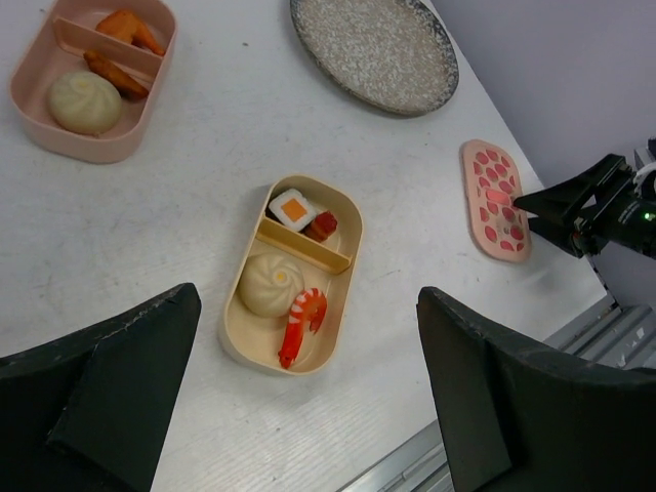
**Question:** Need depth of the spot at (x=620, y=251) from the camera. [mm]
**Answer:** 615 mm

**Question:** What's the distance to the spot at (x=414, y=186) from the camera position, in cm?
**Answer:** 51.4 cm

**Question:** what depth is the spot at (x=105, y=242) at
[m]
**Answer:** 0.344 m

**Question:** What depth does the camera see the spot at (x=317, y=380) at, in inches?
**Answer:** 14.7 in

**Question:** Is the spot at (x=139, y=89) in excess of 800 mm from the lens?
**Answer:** No

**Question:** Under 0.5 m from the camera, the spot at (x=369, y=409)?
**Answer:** Yes

